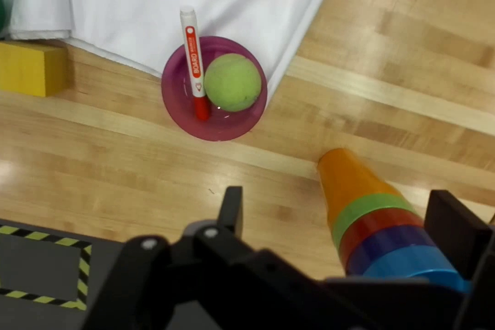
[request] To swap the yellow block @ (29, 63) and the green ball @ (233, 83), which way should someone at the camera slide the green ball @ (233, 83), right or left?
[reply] left
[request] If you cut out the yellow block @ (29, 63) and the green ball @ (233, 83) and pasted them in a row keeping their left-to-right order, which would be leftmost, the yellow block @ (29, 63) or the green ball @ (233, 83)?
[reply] the yellow block
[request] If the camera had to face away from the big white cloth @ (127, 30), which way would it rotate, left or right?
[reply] right
